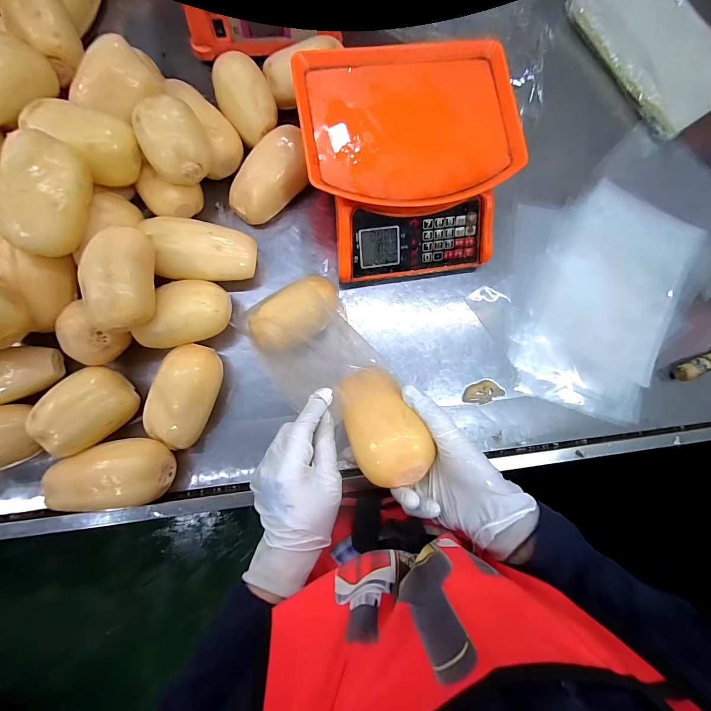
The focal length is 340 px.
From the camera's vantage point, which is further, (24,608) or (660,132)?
(24,608)

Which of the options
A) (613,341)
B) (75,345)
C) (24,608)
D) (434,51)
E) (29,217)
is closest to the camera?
(29,217)

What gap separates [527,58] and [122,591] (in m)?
1.882

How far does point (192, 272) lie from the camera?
1.515 ft

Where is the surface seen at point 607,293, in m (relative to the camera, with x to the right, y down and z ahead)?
(0.407, -0.101, 0.546)

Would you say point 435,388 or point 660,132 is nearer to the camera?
point 435,388

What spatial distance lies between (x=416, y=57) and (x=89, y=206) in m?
0.464

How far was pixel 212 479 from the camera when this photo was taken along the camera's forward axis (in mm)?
481

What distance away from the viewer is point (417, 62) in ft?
1.500

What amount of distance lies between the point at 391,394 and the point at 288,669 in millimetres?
207

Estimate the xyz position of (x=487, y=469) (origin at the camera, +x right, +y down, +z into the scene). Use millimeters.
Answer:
(114, 99, 294)

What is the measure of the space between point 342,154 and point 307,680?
0.493 metres

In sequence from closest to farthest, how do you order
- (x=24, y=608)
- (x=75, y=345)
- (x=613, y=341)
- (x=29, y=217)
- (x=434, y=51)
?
1. (x=29, y=217)
2. (x=75, y=345)
3. (x=434, y=51)
4. (x=613, y=341)
5. (x=24, y=608)

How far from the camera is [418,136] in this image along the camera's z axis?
0.442m

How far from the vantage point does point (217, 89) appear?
0.481m

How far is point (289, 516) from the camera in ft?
0.956

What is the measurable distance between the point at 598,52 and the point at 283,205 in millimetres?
620

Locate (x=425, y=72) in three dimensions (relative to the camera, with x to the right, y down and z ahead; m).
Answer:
(0.094, -0.380, 0.454)

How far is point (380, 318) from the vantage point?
53.0cm

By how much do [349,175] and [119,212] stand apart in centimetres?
31.2

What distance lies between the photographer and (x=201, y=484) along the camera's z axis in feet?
1.588

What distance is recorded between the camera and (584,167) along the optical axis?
1.852ft

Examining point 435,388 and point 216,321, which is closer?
point 216,321
